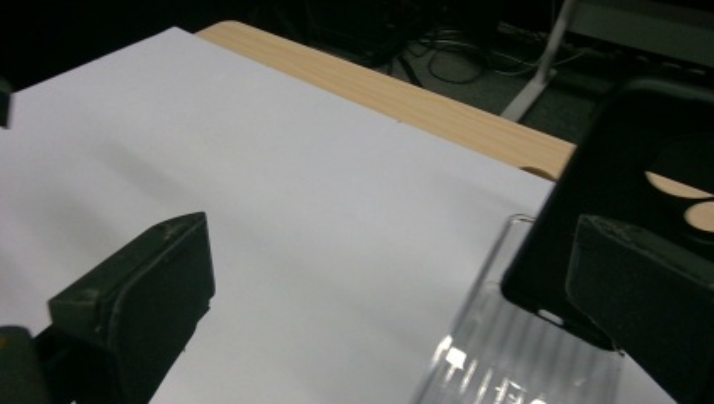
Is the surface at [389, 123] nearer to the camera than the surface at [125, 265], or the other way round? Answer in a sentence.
That would be the surface at [125, 265].
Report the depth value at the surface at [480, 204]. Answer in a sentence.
The depth is 0.313 m.
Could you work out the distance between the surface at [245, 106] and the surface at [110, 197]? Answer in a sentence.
They're about 0.165 m apart.
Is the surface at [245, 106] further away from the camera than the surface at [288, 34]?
No.
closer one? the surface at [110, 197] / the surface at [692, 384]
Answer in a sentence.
The surface at [692, 384] is in front.
